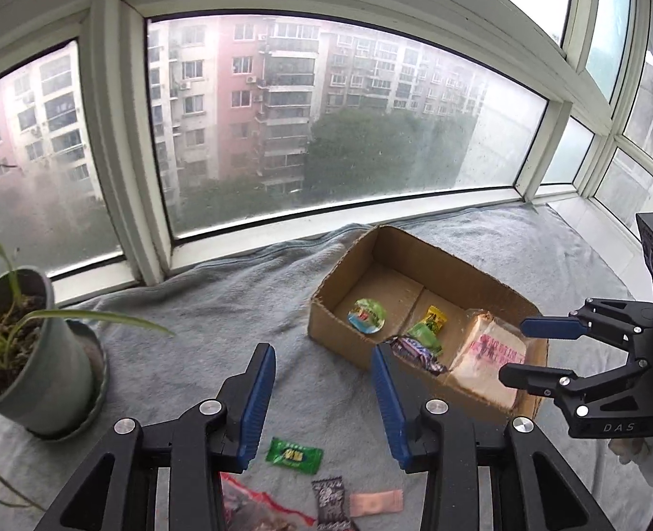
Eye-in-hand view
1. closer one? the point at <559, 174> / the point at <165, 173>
The point at <165, 173> sits closer.
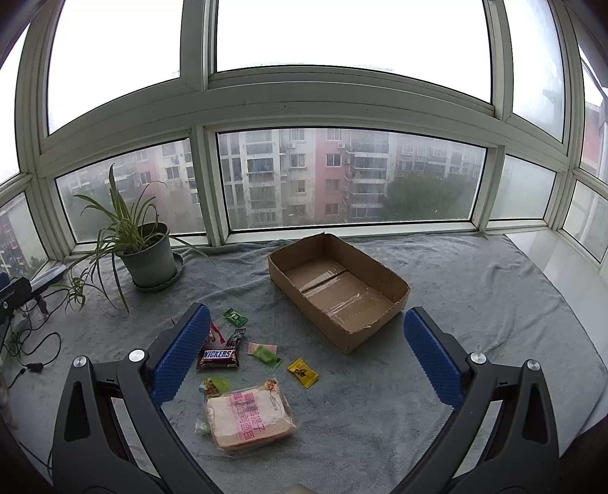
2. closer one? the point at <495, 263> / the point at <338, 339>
The point at <338, 339> sits closer.
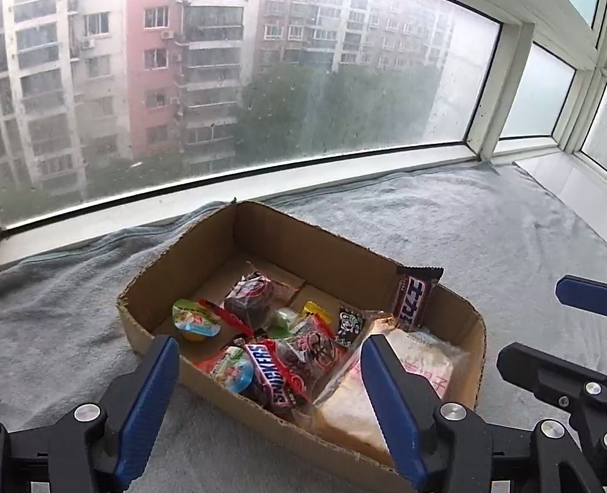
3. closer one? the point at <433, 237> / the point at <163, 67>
The point at <163, 67> sits closer.
